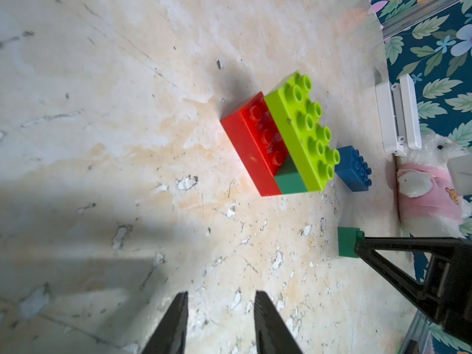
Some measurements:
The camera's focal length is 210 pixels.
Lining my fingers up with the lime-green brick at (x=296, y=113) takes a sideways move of 4.0 centimeters right.
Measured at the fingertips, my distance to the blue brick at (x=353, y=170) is 23.1 centimeters.
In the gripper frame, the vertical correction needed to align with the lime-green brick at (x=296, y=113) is 6.7 centimeters up.
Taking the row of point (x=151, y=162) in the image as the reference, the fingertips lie below it.
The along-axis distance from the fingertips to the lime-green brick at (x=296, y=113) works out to 5.9 centimeters.
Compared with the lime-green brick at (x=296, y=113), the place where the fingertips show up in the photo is lower.
